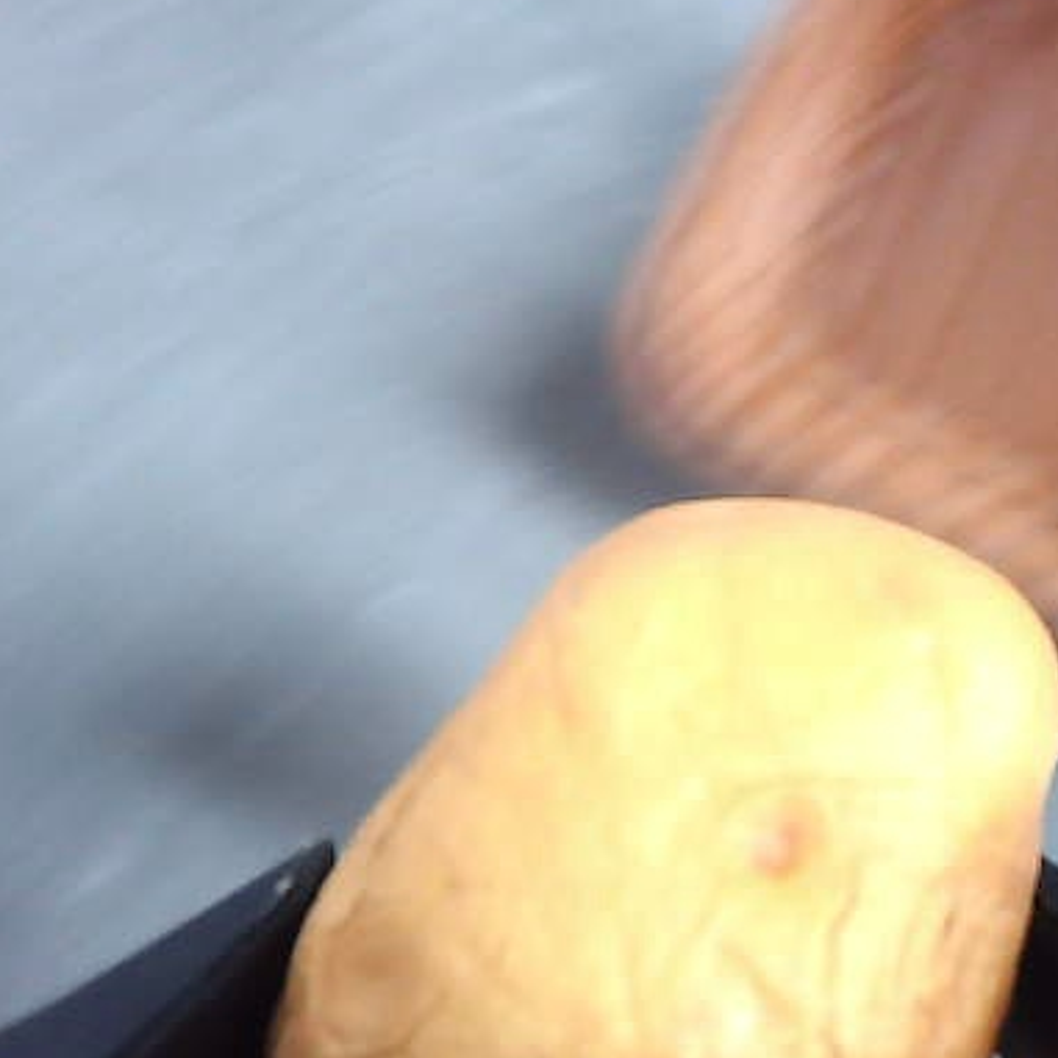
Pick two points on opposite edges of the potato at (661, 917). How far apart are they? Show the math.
Actual size ≈ 5.5 cm
Endpoints: (340, 857), (1011, 983)
Size in pixels = sqrt((1011 - 340)^2 + (983 - 857)^2) = 683 px
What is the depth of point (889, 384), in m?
0.344
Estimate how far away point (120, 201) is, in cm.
47.0
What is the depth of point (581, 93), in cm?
49.9
